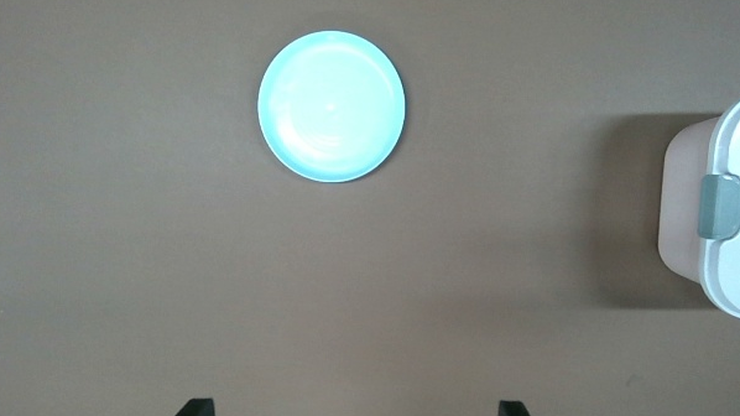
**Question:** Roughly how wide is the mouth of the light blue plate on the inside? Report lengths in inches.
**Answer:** 6.5 inches.

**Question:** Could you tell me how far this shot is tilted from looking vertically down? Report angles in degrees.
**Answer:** 4°.

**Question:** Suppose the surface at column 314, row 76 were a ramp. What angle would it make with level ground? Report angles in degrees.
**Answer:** 1°.

